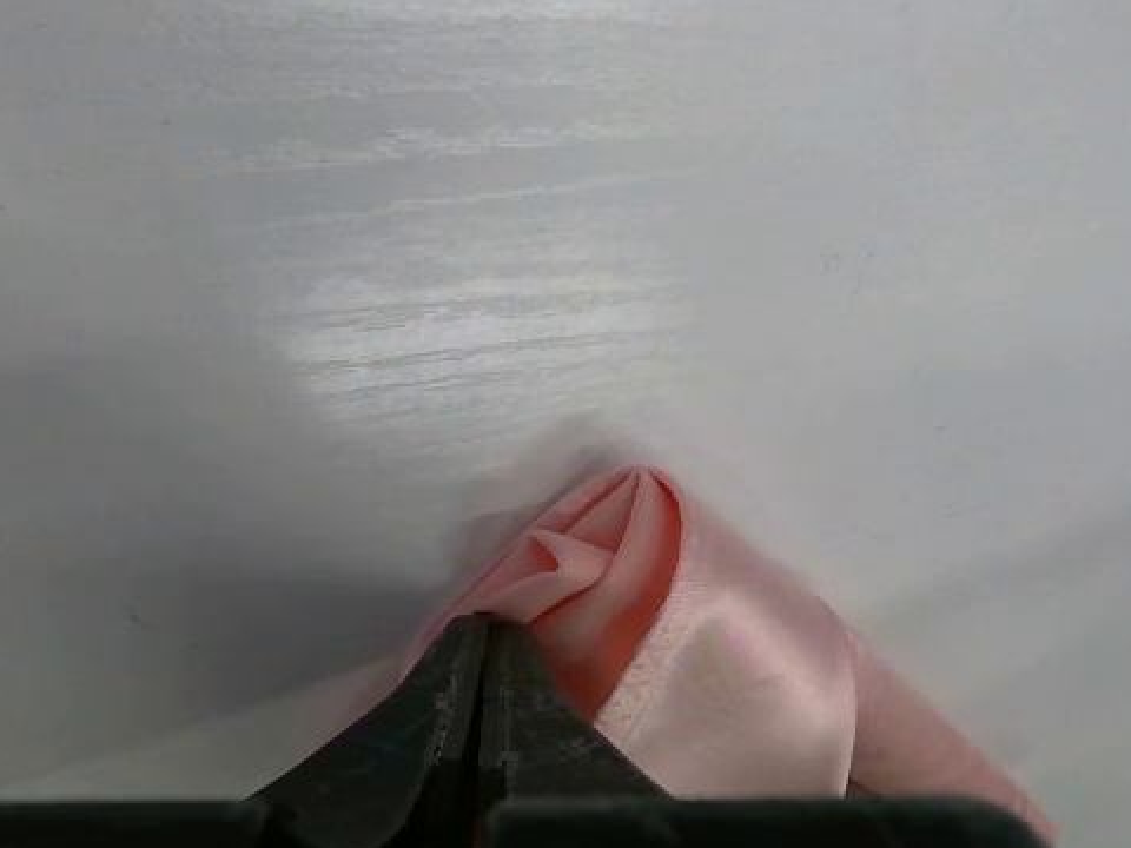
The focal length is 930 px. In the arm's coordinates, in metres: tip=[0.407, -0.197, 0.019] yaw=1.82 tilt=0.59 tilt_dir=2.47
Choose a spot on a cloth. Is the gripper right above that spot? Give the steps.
Cloth: pixel (698, 656)
Where the gripper would land: (477, 620)
Gap right in the image: about 0.032 m
Gap up in the image: about -0.006 m
Image right, in the arm's axes = (cos(yaw), sin(yaw)) = (cos(1.82), sin(1.82)) = (-0.247, 0.969)
Image up, in the arm's axes = (-sin(yaw), cos(yaw)) = (-0.969, -0.247)
Move = gap right * image right + gap up * image up = 0.032 * (-0.247, 0.969) + (-0.006) * (-0.969, -0.247) = (-0.002, 0.032) m
Target = tip + move = (0.407, -0.197) + (-0.002, 0.032) = (0.405, -0.165) m
Length of the move = sqrt((-0.002)^2 + 0.032^2) = 0.032 m
Lined up (within 0.02 m)? 0.032 >= 0.02, so no
